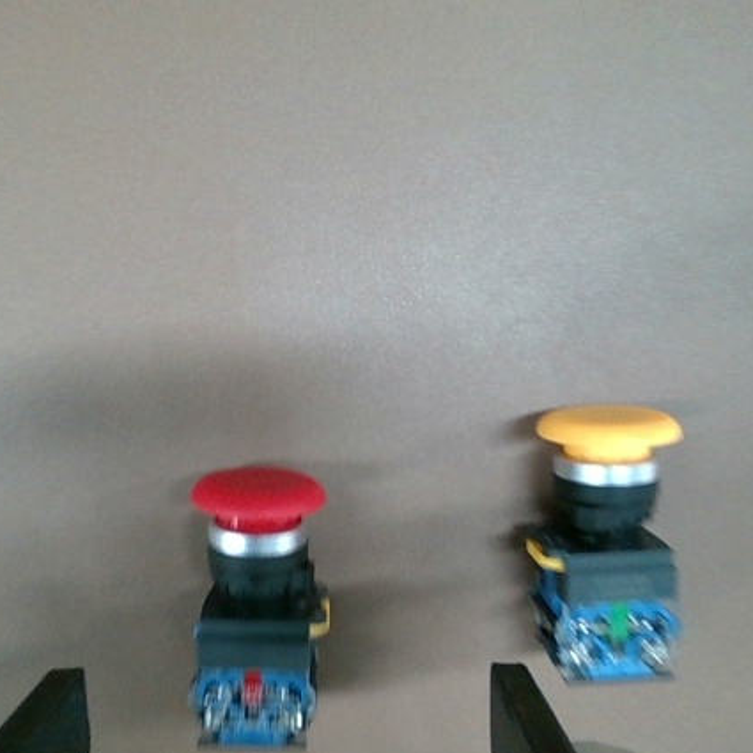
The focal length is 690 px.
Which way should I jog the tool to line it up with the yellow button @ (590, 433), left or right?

Right

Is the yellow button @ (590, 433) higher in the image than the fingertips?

Yes

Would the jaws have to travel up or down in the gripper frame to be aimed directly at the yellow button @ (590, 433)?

Up

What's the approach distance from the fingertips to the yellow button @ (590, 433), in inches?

1.3 in

